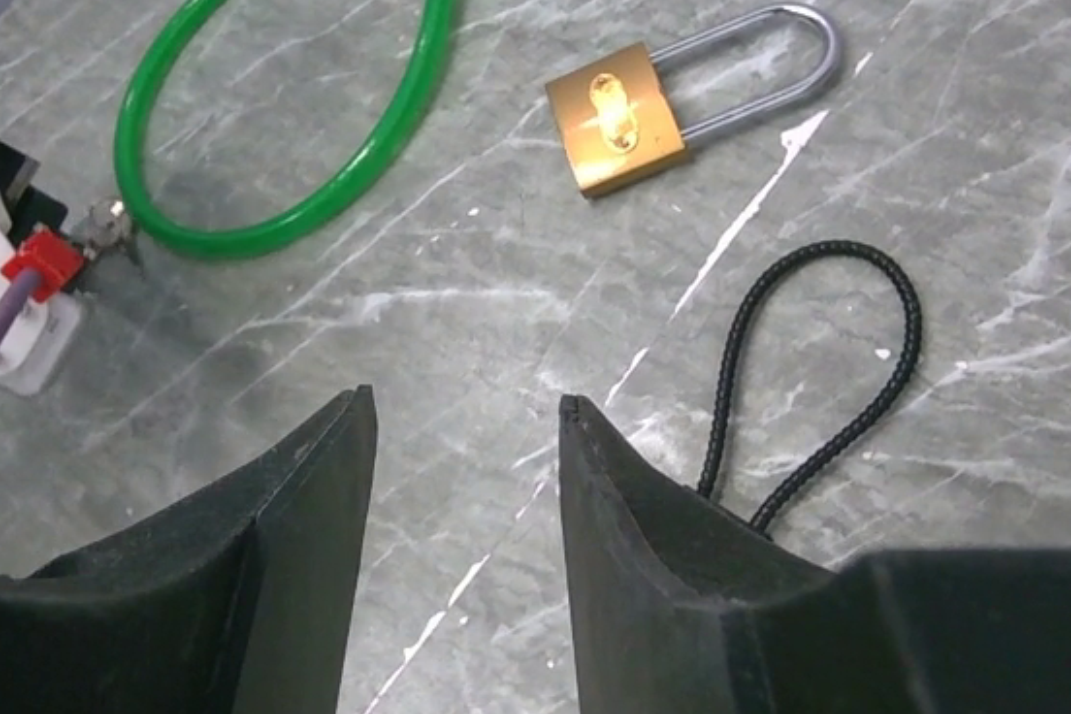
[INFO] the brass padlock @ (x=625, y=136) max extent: 4.5 in.
